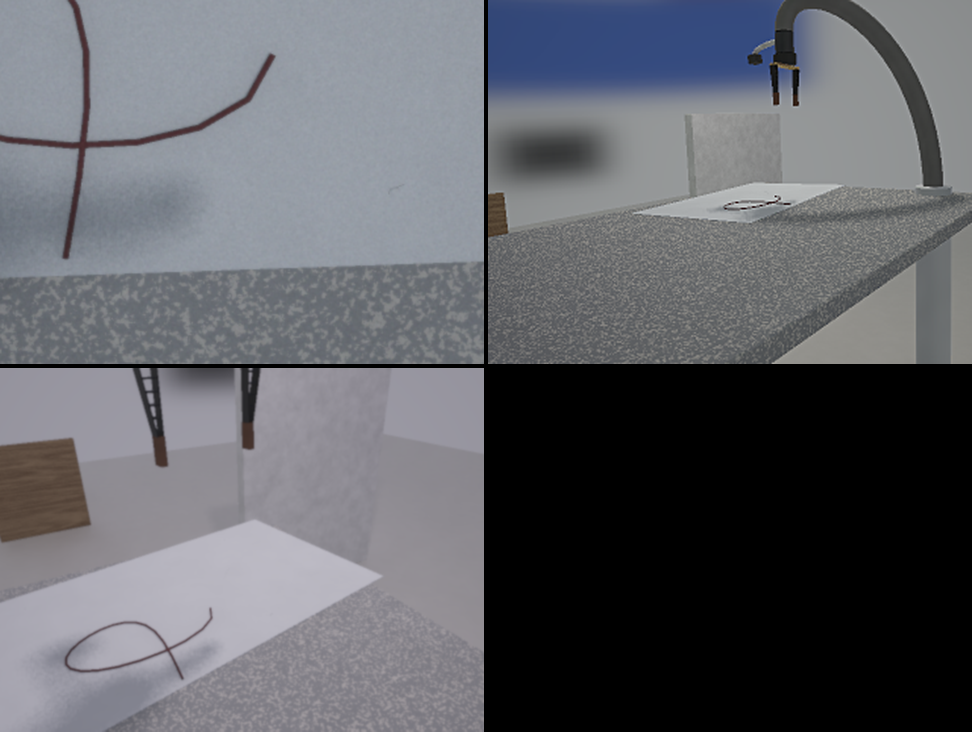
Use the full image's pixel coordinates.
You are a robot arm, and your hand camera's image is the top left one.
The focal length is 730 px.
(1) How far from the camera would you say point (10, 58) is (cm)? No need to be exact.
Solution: 36 centimetres.
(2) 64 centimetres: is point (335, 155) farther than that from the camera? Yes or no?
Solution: No.
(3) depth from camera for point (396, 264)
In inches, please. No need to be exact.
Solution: 16 inches.
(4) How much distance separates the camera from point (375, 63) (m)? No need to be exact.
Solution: 0.38 metres.
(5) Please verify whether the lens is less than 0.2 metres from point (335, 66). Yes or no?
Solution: No.
